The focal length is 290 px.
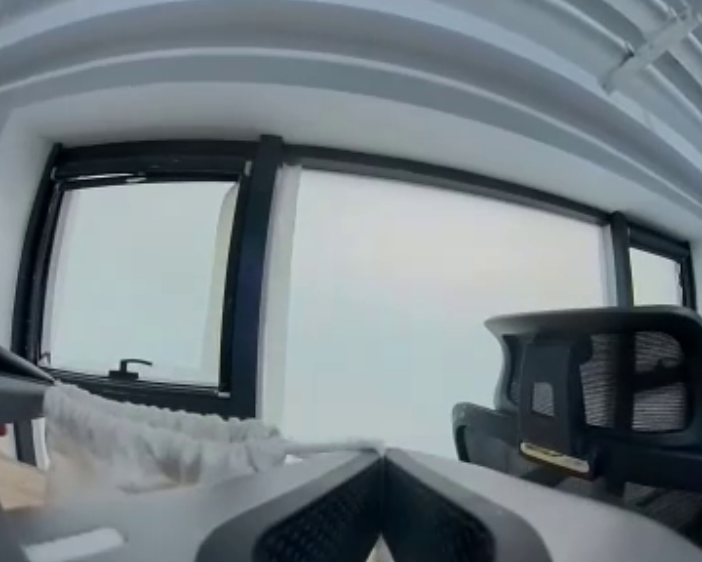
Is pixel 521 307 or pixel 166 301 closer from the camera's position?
pixel 166 301

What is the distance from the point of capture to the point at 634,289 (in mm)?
1167

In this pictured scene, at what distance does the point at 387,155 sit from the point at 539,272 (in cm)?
80.8

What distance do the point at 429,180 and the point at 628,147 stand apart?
3.185 feet

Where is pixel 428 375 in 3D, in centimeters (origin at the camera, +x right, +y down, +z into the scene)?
(27.2, 33.7, 98.5)

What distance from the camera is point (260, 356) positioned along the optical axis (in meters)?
0.873

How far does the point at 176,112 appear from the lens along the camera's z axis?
826 millimetres

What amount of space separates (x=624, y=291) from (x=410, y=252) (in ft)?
3.685

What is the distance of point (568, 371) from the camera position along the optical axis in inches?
9.35

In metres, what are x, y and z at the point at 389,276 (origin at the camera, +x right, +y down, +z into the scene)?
(0.135, -0.018, 1.038)

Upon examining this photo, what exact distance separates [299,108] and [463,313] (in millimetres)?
892

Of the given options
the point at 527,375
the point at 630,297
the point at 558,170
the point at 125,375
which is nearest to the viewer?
the point at 527,375

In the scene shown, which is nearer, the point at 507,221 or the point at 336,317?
the point at 336,317

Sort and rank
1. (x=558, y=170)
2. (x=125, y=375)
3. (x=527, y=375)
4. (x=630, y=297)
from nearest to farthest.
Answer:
(x=527, y=375)
(x=125, y=375)
(x=558, y=170)
(x=630, y=297)

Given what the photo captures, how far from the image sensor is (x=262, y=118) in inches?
34.72

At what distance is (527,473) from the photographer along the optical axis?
29.9 cm

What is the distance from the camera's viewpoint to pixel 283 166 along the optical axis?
1.030 metres

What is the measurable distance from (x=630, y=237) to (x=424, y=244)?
48.33 inches

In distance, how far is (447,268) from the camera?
3.515 feet

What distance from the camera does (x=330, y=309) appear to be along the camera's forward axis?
994 mm

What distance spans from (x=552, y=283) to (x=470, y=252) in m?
0.437

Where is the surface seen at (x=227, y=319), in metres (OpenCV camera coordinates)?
(-0.384, 0.113, 0.878)
